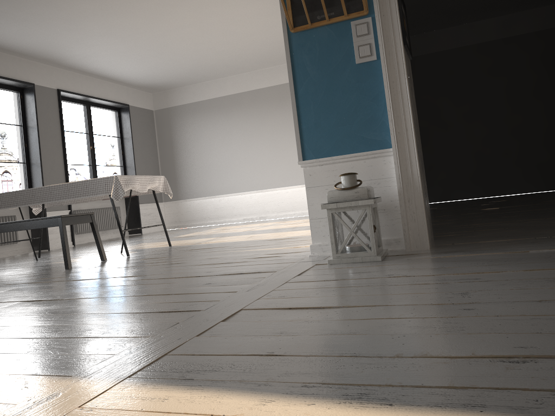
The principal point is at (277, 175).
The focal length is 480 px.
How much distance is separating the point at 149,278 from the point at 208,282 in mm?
590

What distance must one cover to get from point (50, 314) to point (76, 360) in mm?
832

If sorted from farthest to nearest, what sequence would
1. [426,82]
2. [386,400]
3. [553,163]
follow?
[426,82] → [553,163] → [386,400]

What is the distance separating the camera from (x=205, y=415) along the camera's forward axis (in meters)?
0.88

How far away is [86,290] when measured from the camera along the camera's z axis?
2681mm

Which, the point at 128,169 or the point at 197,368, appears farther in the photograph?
the point at 128,169

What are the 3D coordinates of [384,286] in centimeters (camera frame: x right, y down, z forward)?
(41, 43, 185)

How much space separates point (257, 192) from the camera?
31.5ft

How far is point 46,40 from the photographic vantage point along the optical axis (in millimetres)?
6829

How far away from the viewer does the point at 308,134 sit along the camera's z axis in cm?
297

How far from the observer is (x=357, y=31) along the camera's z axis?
9.35 ft

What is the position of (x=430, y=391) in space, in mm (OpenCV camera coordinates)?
(279, 394, 874)

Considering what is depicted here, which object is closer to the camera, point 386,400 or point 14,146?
point 386,400

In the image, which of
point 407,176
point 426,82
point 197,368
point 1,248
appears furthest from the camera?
point 426,82

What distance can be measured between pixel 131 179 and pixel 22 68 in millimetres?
4002

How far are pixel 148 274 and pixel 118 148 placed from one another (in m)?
7.15

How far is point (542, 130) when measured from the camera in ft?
25.7

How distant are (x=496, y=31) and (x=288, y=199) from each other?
4.71 metres

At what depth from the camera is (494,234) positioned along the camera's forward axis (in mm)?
3043

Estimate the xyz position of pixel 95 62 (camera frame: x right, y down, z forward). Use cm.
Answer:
(-304, -189, 799)

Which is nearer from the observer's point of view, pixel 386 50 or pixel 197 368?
pixel 197 368

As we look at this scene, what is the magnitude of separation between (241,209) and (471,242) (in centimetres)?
722

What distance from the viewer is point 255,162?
9.65 m
